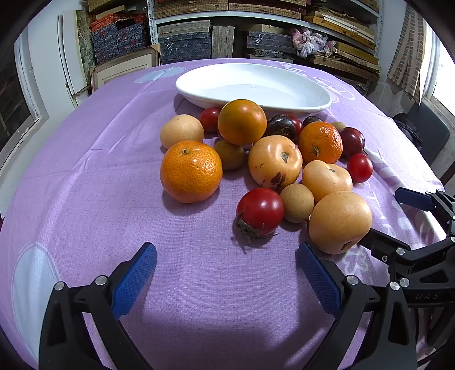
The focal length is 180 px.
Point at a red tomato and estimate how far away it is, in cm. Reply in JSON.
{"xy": [260, 212], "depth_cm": 10.1}
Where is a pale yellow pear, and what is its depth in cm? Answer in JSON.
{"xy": [339, 222], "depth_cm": 8.7}
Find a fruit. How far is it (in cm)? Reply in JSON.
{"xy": [264, 159], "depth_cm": 12.2}
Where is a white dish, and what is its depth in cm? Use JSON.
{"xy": [253, 85], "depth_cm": 28.7}
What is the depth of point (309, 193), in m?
0.117
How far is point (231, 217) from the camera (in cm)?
13.0
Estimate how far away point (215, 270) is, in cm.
10.5
